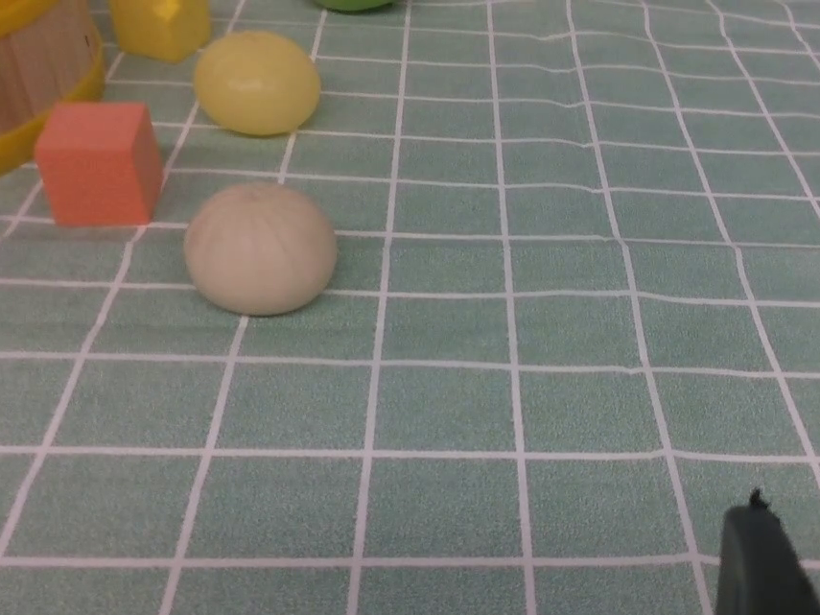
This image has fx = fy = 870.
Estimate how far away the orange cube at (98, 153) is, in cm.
34.7
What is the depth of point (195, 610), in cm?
23.0
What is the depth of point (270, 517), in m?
0.253
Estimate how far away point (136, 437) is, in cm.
27.2
